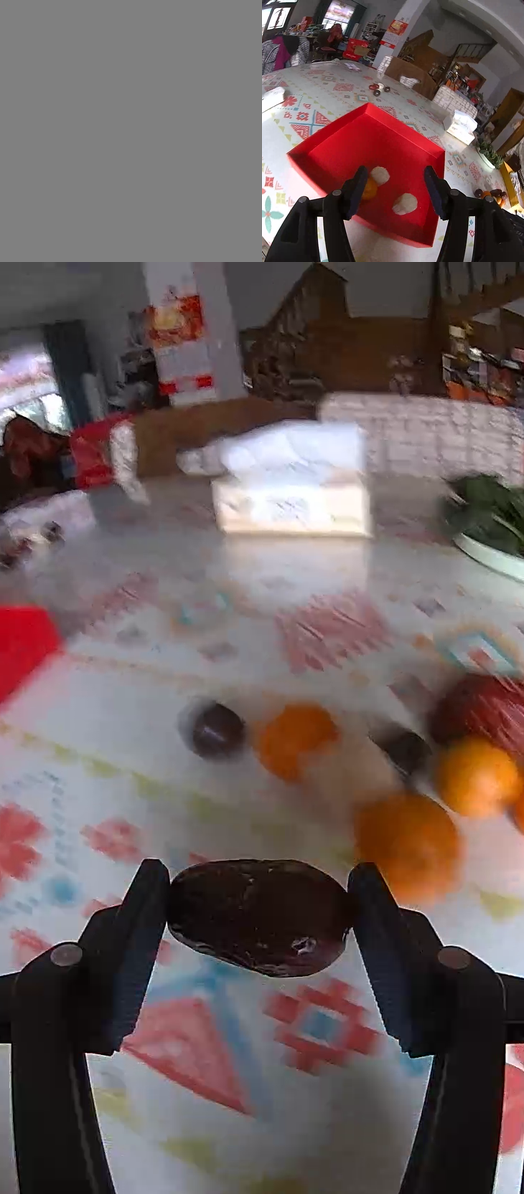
* **measured distance the red tray near (397,131) to the surface at (312,161) (mm):** 210
* **the red tray near (397,131) distance from viewpoint (mm):** 313
* **less depth (the surface at (452,203) vs the surface at (411,176)):** surface at (452,203)
* **range delta the surface at (369,49) minus the surface at (305,185) (mm):** 2118
* **closer one (the surface at (368,236), the surface at (387,40)):** surface at (368,236)
